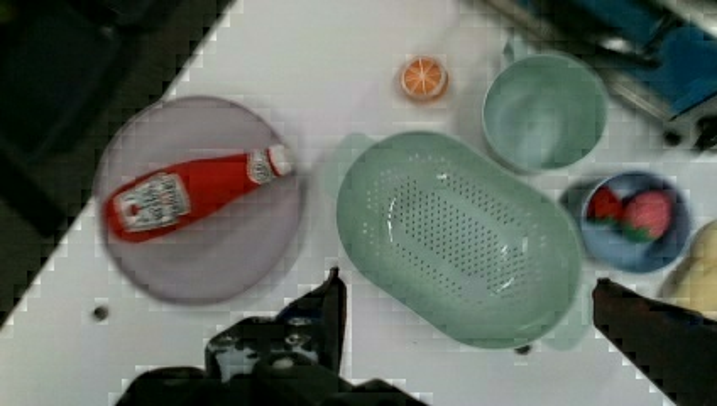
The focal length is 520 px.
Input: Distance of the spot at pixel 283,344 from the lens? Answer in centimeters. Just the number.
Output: 11.0
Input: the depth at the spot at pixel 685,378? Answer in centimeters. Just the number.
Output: 12.5
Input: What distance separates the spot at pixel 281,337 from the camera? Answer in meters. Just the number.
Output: 0.114
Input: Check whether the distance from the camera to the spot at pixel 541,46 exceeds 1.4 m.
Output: No
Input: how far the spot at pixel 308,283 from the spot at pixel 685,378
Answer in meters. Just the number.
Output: 0.492
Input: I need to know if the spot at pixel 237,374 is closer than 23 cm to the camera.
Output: Yes
